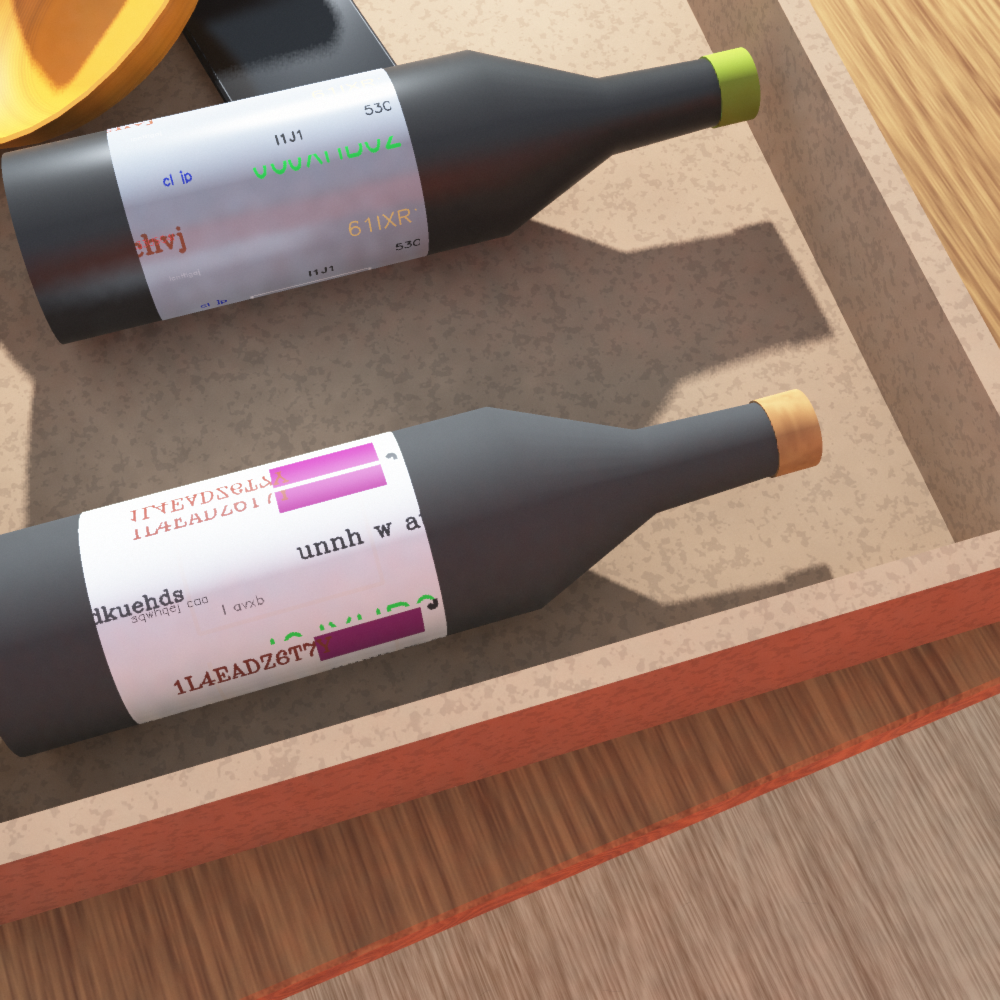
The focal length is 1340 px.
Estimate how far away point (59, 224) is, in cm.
49.2
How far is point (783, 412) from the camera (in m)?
0.489
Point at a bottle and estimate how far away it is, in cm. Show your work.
Location: (332, 178)
Edge pixels: (21, 251), (759, 85)
Size in the image = √((759 − 21)² + (251 − 85)²) = 756 px
Physical size ≈ 30.1 cm
Depth = focal length × physical size / size in the image = 1340 × 30.1 / 756 = 53.4 cm
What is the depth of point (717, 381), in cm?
55.6
